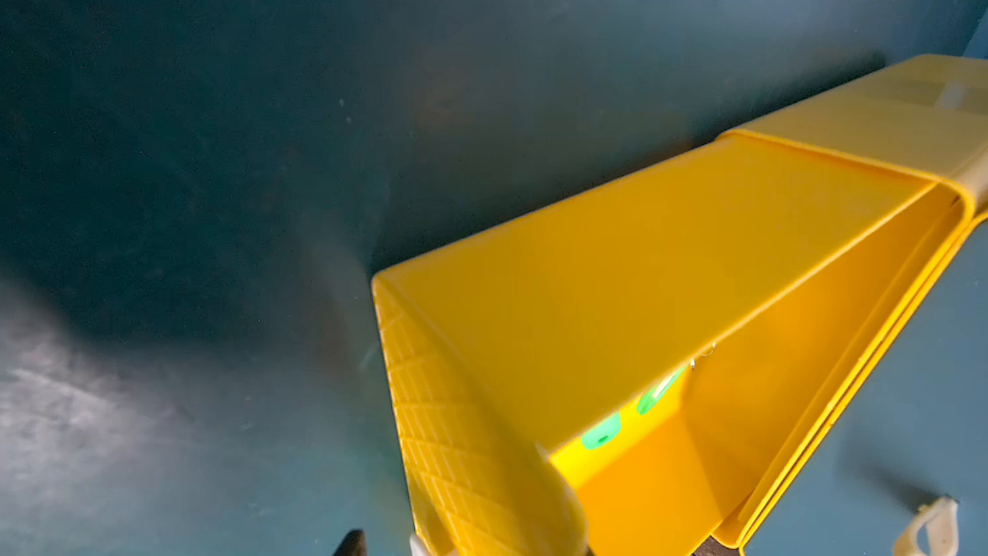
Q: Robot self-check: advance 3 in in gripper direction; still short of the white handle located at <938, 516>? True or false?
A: False
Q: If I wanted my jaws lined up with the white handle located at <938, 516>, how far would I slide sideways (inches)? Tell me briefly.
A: 6 in right.
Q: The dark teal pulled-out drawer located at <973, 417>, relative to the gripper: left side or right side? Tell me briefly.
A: right
